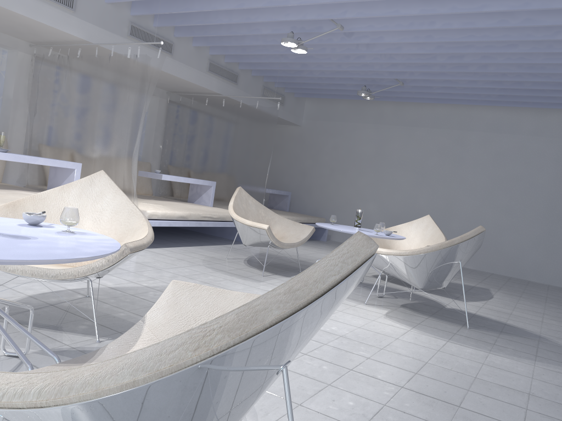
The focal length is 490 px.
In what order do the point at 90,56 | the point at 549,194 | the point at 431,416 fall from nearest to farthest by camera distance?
the point at 431,416, the point at 90,56, the point at 549,194

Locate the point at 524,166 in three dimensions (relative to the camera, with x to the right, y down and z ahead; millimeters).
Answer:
(3633, -651, 7264)

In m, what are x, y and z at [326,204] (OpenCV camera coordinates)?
(0.82, -0.10, 8.85)

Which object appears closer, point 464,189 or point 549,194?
point 549,194

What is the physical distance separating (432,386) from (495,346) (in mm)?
1135

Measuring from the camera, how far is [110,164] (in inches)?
189

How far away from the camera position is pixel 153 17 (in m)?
5.69

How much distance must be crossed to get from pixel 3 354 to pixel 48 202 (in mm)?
984

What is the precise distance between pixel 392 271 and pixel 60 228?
2.53 meters

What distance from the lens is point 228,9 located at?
15.6ft

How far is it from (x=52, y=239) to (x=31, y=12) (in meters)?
3.75

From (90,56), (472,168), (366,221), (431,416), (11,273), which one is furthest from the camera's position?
(366,221)

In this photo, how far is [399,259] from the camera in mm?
3555

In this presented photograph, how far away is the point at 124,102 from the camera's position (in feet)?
15.7

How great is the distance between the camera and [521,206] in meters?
7.27

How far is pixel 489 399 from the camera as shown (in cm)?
222

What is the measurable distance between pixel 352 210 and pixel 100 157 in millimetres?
4875

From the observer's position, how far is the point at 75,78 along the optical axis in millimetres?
5094

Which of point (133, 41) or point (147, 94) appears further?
point (133, 41)

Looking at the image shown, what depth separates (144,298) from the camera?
3.04 meters

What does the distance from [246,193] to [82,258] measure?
362 centimetres

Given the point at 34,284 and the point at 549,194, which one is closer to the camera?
the point at 34,284

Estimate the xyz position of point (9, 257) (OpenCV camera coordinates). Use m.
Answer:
(-0.70, 0.12, 1.25)
